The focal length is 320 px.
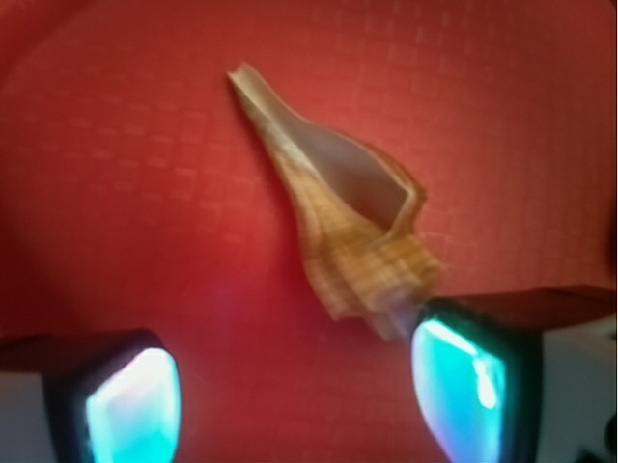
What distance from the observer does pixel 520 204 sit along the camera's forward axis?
9.3 cm

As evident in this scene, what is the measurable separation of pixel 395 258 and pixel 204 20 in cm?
8.5

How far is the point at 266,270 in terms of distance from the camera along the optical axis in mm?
88

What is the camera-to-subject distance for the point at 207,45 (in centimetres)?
8.8

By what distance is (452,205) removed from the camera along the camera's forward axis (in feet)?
0.299

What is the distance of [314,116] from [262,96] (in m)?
0.016

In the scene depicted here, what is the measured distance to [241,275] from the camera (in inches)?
3.43

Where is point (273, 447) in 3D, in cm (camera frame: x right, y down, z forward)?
(-0.6, 5.9, 8.7)

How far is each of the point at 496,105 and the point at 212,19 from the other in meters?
0.089

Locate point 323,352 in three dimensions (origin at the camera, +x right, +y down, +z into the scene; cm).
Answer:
(0.8, 3.2, 8.8)

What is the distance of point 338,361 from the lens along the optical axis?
3.48 inches

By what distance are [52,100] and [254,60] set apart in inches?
2.33

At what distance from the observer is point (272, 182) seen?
0.088 meters

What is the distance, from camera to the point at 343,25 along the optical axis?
0.091 metres

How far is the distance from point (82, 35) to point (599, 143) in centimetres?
16.7

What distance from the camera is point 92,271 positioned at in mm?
85

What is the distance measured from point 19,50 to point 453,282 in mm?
144

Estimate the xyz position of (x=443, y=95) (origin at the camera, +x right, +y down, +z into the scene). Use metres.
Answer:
(0.045, -0.042, 0.092)
